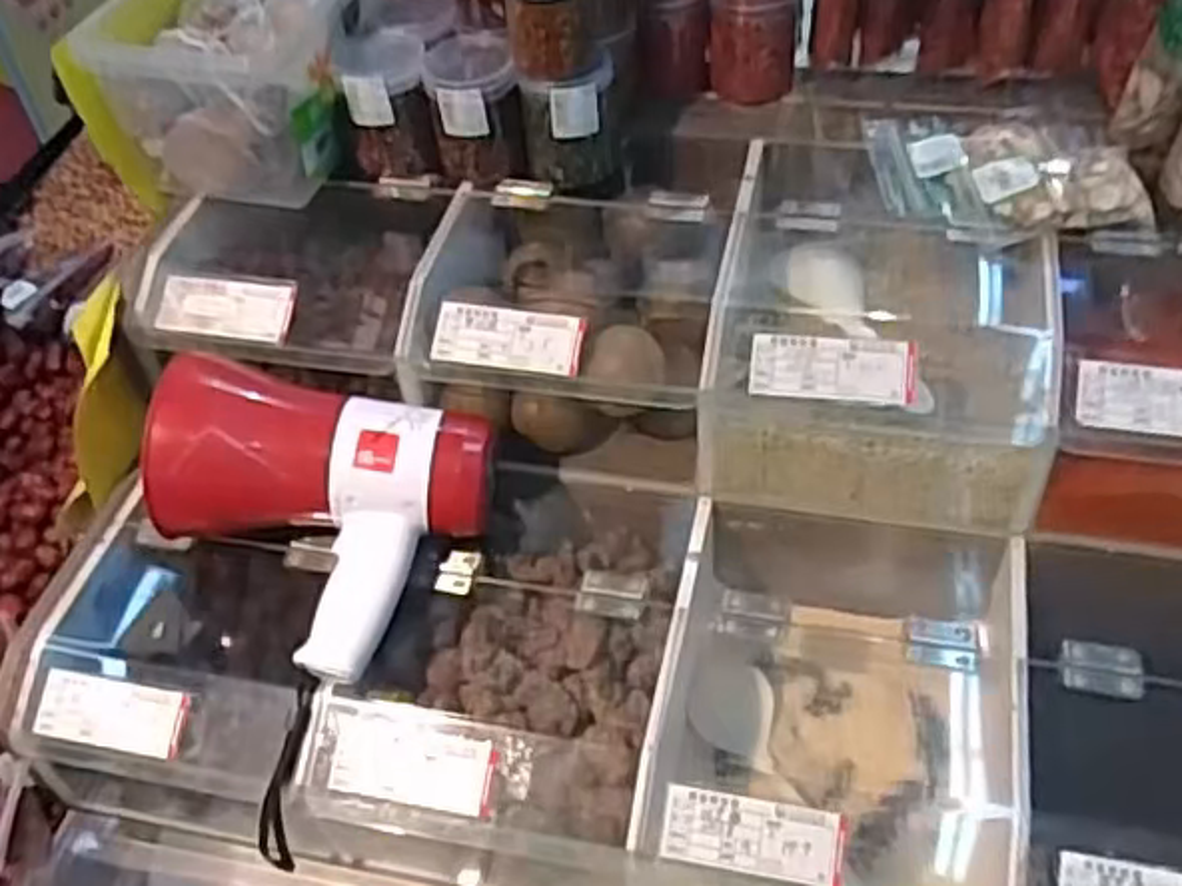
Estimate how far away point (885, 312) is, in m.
0.701
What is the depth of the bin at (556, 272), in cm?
79.3
